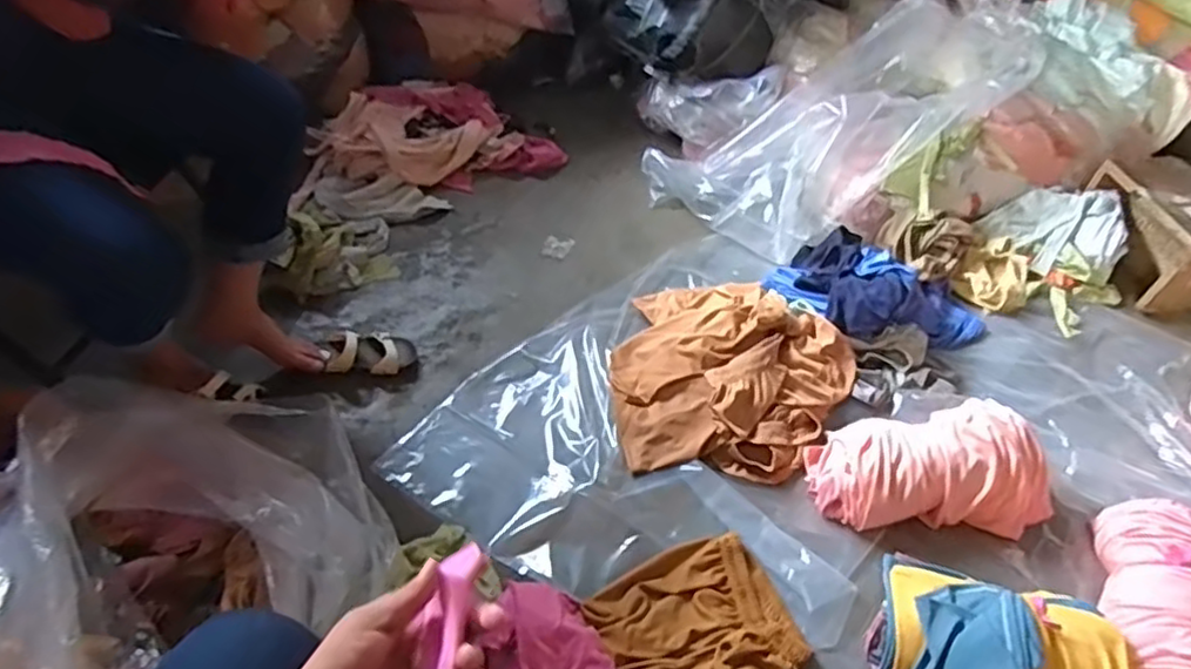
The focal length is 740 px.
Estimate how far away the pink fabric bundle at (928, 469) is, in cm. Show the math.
Opposite edges: (805, 461), (1050, 476)
Actual size ≈ 40.1 cm
Size in pixels = √((1050 - 805)² + (476 - 461)²) = 245 px
Depth = focal length × actual size / size in pixels = 740 × 40.1 / 245 = 121.1 cm
